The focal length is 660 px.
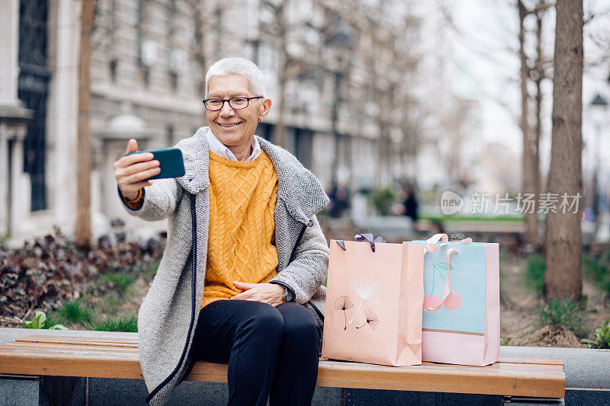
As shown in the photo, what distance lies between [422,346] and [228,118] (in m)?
1.39

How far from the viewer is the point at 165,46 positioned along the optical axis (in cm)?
2088

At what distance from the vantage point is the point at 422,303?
2.91 metres

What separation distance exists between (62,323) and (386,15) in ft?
61.8

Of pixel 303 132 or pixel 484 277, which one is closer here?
pixel 484 277

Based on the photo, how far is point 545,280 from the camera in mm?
5484

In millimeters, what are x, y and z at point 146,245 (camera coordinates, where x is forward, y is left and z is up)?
(6754, 1616, -434)

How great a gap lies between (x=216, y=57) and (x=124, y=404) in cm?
1447

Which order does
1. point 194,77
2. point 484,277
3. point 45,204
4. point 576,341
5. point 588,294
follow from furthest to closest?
point 194,77
point 45,204
point 588,294
point 576,341
point 484,277

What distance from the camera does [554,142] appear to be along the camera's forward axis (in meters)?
5.30

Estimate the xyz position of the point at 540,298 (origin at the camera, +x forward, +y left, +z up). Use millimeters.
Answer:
(5891, -2085, -852)

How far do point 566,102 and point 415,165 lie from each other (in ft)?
123

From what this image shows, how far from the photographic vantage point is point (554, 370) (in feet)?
9.73

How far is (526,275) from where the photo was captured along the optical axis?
23.9 ft

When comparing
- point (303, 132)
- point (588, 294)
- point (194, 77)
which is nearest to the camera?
point (588, 294)

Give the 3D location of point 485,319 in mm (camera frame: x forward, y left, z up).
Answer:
(2898, -787, -509)

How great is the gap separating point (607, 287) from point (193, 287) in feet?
15.7

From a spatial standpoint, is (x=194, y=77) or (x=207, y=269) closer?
(x=207, y=269)

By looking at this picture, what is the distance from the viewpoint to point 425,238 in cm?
1158

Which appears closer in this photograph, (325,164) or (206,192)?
(206,192)

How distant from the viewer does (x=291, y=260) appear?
11.0ft

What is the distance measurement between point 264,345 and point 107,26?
1516 centimetres

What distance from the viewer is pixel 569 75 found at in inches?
204
